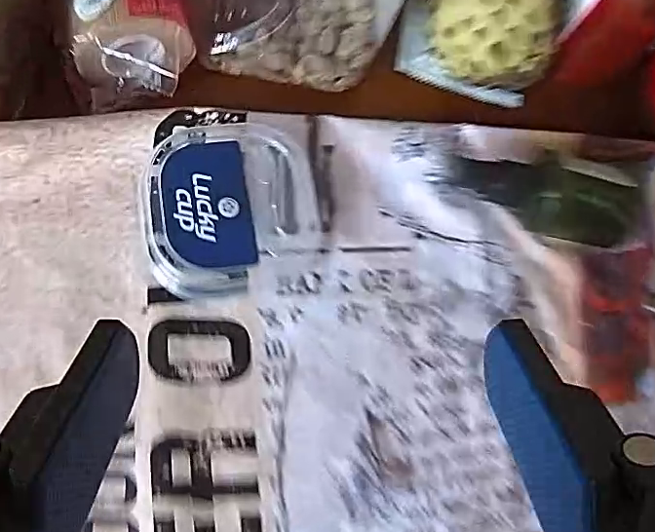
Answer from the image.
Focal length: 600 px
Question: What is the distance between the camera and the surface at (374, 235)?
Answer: 10.0 in.

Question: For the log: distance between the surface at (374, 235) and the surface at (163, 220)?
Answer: 3.5 in.

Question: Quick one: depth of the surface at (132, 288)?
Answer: 8.8 in.

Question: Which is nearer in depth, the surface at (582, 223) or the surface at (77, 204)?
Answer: The surface at (77, 204).

